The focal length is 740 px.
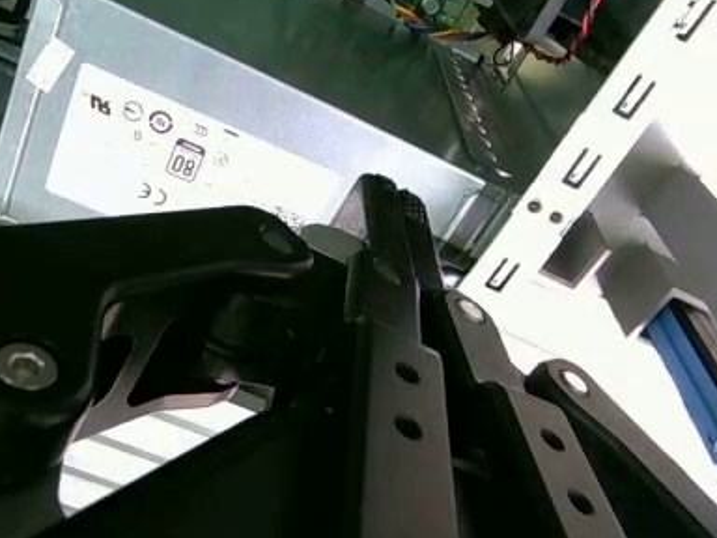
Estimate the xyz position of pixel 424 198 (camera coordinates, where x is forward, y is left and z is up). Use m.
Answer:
(0.217, -0.019, 0.020)

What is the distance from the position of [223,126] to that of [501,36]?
9.1 centimetres

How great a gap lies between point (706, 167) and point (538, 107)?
167mm

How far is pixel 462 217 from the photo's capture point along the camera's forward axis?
219 mm

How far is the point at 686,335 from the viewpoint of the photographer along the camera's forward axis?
1.185 feet

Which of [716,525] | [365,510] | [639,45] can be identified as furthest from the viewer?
[639,45]

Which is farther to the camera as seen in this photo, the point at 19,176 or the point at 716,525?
the point at 19,176

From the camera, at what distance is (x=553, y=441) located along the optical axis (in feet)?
0.311

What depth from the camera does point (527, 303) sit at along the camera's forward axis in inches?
16.92

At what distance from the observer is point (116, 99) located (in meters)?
0.201

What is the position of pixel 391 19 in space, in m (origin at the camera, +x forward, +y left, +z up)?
(0.339, -0.015, 0.114)

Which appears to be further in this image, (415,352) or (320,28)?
(320,28)

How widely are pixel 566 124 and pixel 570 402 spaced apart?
0.109 meters

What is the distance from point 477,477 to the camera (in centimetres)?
9.2

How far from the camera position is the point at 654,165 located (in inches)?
14.91

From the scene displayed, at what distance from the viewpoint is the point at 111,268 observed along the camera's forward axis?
0.300 ft

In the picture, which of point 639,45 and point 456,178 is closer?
point 639,45

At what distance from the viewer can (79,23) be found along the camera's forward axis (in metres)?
0.190

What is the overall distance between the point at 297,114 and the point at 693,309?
0.261 metres

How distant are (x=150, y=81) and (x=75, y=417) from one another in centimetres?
14.6

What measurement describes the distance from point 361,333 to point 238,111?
0.123 m

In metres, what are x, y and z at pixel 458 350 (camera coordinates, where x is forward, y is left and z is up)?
(0.111, -0.015, -0.012)

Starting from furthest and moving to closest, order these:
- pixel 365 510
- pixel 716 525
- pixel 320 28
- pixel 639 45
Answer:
1. pixel 320 28
2. pixel 639 45
3. pixel 716 525
4. pixel 365 510
